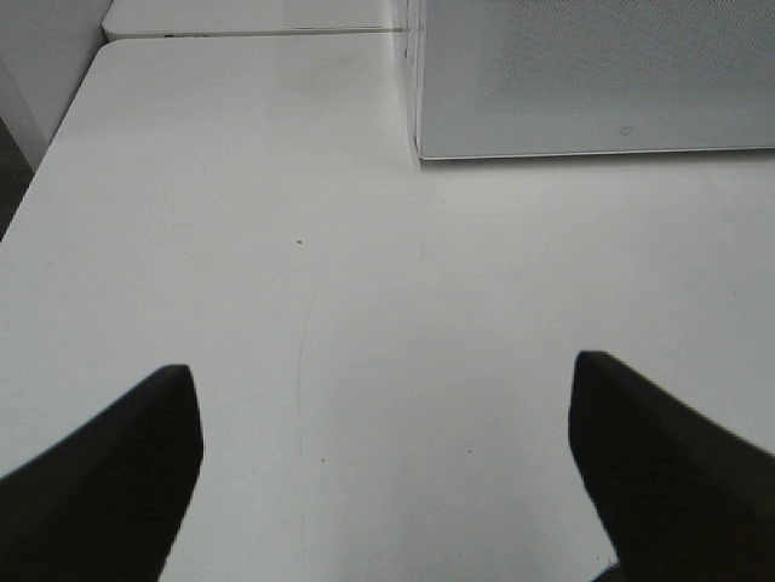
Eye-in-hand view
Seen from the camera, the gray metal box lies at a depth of 46.7 centimetres.
